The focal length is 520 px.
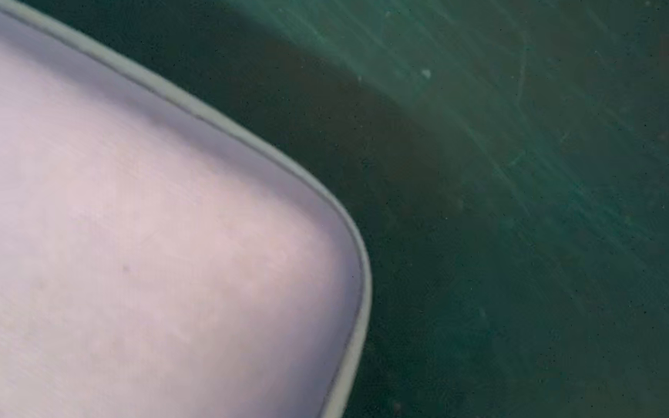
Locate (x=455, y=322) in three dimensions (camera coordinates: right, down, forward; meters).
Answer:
(0.027, 0.024, 0.115)

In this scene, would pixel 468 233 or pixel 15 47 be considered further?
pixel 468 233

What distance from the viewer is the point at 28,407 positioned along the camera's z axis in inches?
2.81

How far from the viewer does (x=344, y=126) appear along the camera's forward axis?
0.115 metres

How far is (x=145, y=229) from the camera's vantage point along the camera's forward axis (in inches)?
3.04

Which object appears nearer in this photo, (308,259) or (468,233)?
(308,259)

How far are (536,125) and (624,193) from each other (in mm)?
24

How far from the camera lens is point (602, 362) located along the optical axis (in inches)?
4.54

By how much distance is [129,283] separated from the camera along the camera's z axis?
0.076 meters

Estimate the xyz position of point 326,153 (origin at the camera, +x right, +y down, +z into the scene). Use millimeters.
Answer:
(-2, -11, 115)

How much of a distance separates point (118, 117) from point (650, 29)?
0.109 m

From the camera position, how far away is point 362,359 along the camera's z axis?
0.114m

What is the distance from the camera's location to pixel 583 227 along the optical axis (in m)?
0.116

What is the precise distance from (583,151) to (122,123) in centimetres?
9.4

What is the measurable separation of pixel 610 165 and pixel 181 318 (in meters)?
0.095

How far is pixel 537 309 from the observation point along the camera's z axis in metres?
0.115

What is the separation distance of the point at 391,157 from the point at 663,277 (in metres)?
0.064

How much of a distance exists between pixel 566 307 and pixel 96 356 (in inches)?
3.77

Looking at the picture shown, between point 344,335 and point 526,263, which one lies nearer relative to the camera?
point 344,335

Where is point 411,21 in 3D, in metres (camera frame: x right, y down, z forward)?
(0.016, -0.037, 0.116)

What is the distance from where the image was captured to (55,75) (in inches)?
3.21
